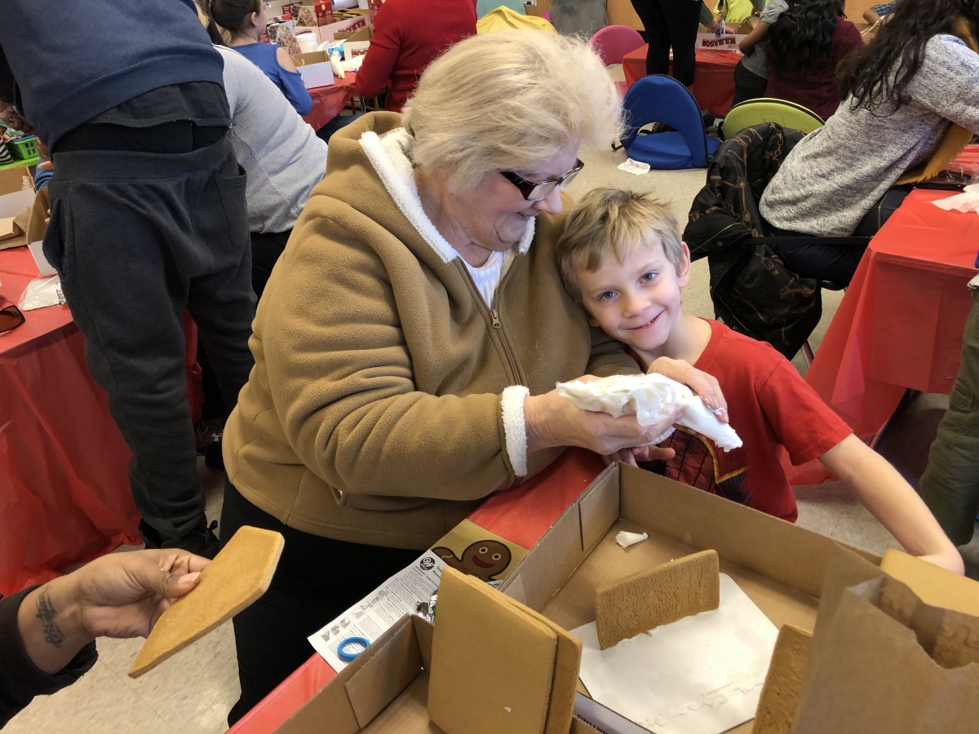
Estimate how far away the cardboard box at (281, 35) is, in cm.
472.3
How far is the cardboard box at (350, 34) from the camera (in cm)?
522.3
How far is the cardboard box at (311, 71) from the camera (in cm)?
407.0
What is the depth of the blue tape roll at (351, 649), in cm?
91.4
